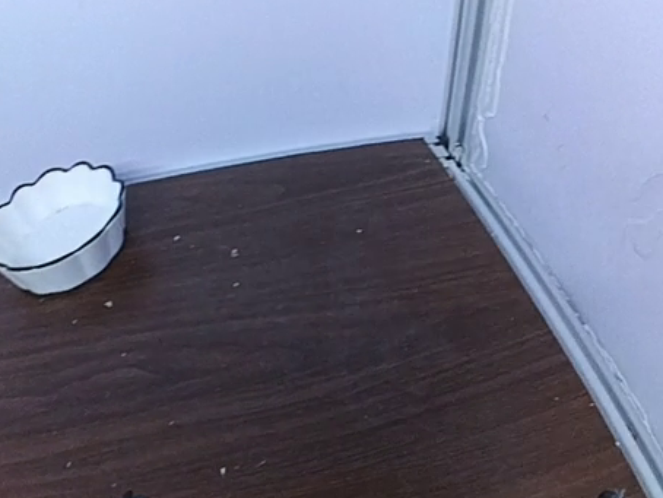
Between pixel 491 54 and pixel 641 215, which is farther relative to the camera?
pixel 491 54

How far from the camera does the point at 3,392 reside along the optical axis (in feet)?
1.014

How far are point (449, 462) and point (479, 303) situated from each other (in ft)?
0.440

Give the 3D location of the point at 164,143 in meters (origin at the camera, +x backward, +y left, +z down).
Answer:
(-0.497, 0.177, -0.111)

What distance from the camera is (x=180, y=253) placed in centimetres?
41.3

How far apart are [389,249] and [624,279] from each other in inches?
7.80

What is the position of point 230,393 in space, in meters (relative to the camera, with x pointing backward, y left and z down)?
(-0.316, 0.068, 0.095)

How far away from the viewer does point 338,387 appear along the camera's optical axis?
31.8 cm

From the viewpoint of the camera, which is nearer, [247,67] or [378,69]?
[247,67]

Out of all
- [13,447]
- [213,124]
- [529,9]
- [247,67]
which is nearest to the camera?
[13,447]

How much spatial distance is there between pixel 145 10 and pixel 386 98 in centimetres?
27.0

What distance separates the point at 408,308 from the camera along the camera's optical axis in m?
0.366

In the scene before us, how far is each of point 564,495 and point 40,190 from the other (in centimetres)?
50.6

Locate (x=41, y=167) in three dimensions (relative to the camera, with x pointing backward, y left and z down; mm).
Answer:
(-469, 314, -89)

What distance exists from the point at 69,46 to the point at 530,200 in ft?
1.563

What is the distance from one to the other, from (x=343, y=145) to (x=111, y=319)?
1.012 ft

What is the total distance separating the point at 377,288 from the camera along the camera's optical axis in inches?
15.03

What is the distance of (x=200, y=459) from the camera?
28.1cm

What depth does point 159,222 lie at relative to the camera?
442 millimetres

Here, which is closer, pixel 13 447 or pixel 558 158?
pixel 13 447

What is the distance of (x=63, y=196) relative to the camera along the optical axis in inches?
17.27

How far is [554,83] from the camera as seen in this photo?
39.6 centimetres

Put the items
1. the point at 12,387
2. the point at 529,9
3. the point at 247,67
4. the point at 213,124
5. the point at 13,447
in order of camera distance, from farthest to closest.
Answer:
the point at 213,124 > the point at 247,67 > the point at 529,9 > the point at 12,387 > the point at 13,447
